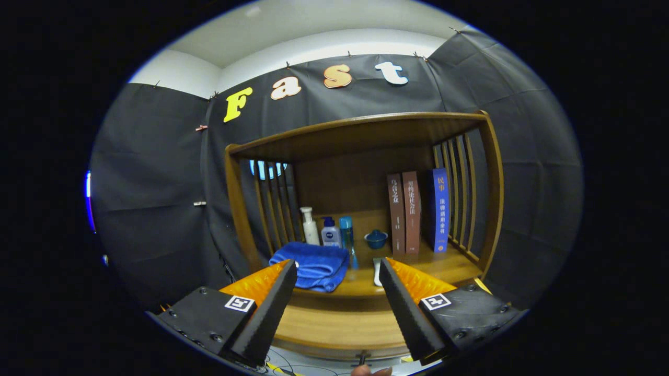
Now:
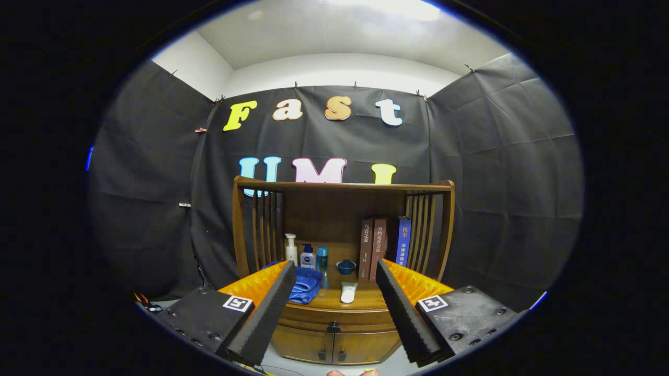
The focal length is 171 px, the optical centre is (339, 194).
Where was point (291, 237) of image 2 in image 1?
[307, 210]
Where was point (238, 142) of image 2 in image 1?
[241, 129]
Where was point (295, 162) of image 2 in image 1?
hidden
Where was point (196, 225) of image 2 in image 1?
[214, 222]
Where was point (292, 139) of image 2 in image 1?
[296, 113]
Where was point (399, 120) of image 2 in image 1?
[404, 79]
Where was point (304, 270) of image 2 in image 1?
[326, 249]
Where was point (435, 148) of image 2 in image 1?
[449, 102]
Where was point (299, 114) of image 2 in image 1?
[297, 89]
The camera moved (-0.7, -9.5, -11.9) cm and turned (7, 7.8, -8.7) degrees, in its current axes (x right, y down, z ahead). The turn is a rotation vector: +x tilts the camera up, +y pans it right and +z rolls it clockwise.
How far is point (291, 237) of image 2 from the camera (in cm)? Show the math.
Match in image 1: (307, 210)
Lens distortion: too large to triangulate
Depth ≈ 63.8 cm
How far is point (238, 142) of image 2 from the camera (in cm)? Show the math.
Match in image 1: (241, 129)
Lens distortion: too large to triangulate
Depth ≈ 126.3 cm
